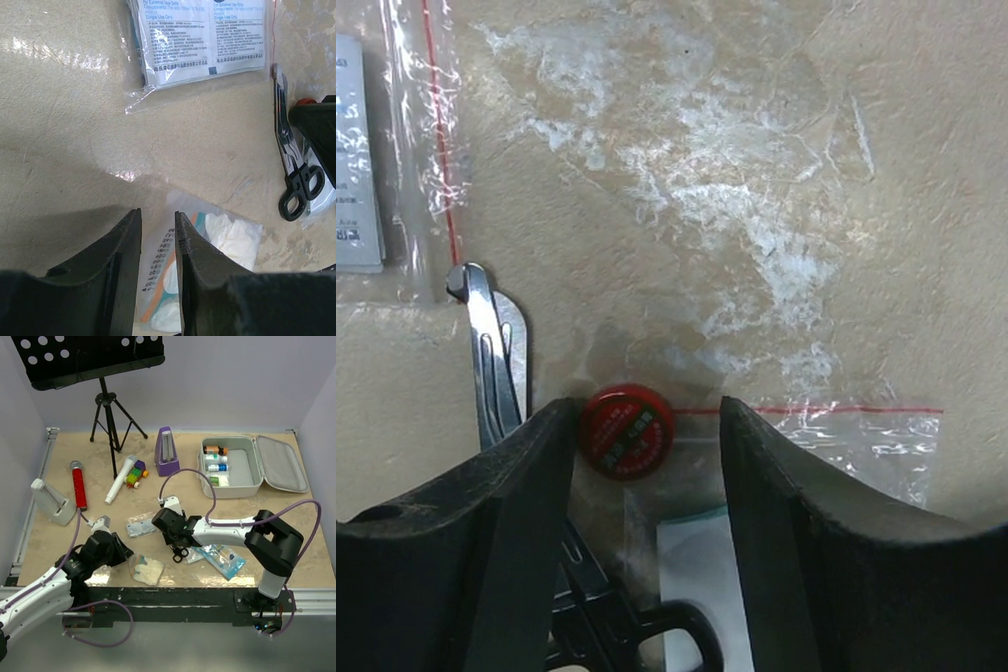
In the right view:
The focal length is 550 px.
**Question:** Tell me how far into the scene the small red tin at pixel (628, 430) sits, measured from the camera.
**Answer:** I'd say 14.6 cm.

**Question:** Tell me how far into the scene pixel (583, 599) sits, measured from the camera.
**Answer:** I'd say 15.6 cm.

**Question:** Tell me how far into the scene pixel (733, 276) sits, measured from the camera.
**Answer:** I'd say 14.6 cm.

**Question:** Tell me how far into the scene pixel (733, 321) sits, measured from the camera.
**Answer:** I'd say 14.9 cm.

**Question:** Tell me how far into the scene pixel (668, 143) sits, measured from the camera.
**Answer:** I'd say 13.7 cm.

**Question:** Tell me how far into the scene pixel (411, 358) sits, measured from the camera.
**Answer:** I'd say 14.2 cm.

